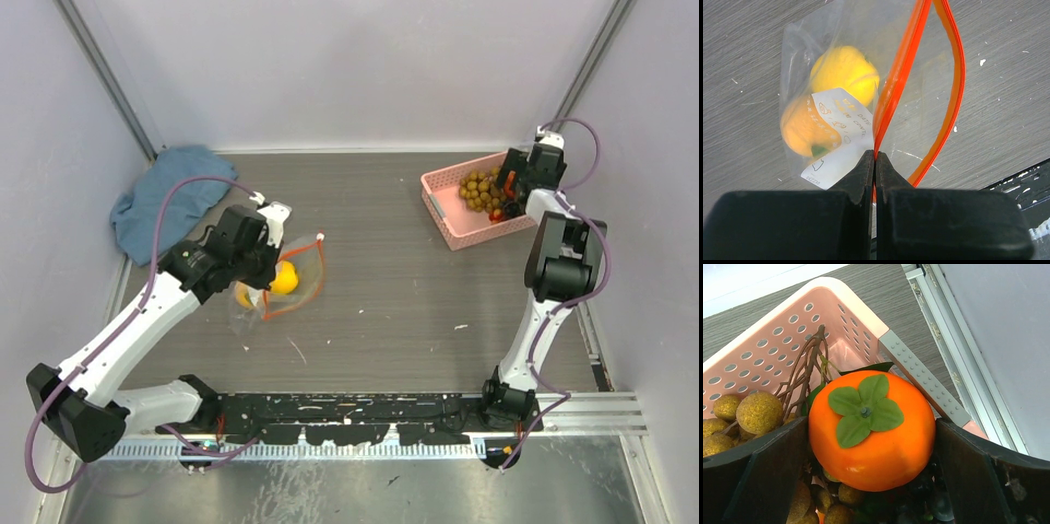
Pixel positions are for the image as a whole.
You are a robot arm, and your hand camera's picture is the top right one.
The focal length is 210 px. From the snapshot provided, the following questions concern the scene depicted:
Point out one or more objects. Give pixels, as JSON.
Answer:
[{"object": "thin orange-red zipper strip", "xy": [893, 92]}]

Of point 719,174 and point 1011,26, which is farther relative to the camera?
point 719,174

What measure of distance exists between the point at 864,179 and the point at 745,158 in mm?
321

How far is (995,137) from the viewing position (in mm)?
336

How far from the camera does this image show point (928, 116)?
32.8 centimetres

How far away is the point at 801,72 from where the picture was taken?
12.26 inches

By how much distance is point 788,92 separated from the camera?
31.7 cm

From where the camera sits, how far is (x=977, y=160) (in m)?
0.34

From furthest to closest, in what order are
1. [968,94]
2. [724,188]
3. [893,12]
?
[724,188] → [968,94] → [893,12]

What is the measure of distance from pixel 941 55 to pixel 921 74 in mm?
39

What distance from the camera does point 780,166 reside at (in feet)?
1.12

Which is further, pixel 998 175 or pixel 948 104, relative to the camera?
pixel 998 175

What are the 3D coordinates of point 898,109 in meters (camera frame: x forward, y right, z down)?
(0.325, 0.033, -0.033)

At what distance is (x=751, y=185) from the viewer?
34.7cm

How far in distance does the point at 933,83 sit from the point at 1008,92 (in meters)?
0.12

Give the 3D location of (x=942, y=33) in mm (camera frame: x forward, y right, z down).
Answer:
(304, 94, -140)

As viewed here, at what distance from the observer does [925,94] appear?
0.32m

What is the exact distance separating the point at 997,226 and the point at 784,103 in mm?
333
